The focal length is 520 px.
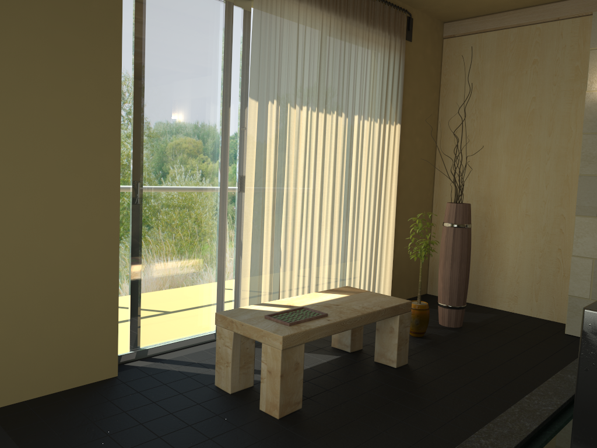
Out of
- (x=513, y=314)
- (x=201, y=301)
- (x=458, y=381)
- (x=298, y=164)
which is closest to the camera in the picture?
(x=458, y=381)

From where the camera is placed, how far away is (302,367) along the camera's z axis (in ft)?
8.27

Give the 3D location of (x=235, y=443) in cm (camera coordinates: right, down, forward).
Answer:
(-27, 97, 221)

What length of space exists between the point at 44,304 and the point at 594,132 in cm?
382

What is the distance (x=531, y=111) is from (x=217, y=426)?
367cm

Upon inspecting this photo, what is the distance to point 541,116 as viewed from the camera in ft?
14.4

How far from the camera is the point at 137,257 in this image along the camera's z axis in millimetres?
3067

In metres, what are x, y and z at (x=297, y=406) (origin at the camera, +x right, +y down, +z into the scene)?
(0.00, 0.93, 2.52)

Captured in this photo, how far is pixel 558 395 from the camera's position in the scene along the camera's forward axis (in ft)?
8.70

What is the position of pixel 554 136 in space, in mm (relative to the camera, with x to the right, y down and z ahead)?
(2137, -663, 4322)

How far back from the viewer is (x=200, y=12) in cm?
323

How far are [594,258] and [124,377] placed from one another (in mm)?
3364

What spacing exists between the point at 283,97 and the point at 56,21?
149 cm

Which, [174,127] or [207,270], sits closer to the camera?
[174,127]

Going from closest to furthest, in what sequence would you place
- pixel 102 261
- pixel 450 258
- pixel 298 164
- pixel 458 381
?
pixel 102 261 < pixel 458 381 < pixel 298 164 < pixel 450 258

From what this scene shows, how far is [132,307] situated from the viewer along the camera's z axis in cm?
307

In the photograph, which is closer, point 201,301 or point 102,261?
point 102,261

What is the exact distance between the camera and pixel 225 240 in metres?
3.51

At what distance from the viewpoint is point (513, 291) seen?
460cm

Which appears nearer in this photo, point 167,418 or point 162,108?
point 167,418

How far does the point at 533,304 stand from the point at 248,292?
2.60m

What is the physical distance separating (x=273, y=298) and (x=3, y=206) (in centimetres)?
182

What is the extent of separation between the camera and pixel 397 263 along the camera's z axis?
4.78 meters
